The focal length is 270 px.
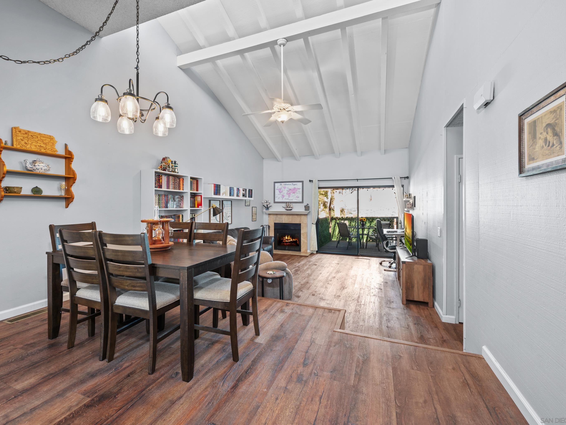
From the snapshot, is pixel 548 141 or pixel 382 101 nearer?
pixel 548 141

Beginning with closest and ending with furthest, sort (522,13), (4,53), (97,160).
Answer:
(522,13)
(4,53)
(97,160)

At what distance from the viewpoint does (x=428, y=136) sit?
389 cm

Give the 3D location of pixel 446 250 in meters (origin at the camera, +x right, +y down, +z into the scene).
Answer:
(1.75, 0.40, 2.97)

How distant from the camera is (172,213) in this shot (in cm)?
475

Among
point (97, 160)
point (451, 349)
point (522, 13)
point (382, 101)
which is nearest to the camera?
point (522, 13)

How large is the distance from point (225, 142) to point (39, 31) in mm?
3797

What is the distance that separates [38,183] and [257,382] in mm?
3087

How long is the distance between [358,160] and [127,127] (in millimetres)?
6159

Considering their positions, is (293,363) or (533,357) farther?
(293,363)

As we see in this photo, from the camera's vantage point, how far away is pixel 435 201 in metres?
3.33

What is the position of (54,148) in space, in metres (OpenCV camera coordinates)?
(-2.57, -0.71, 2.90)

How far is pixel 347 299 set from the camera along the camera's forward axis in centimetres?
386

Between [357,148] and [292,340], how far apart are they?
19.7ft

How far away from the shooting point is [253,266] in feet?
7.15

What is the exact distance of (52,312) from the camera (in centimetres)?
209

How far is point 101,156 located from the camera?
3.48 m

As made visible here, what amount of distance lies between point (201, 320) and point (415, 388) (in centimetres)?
185

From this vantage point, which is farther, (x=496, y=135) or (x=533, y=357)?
(x=496, y=135)

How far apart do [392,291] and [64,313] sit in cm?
424

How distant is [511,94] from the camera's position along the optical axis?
5.08ft

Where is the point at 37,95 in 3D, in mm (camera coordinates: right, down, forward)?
(-2645, -1253, 2780)

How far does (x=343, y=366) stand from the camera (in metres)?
1.82
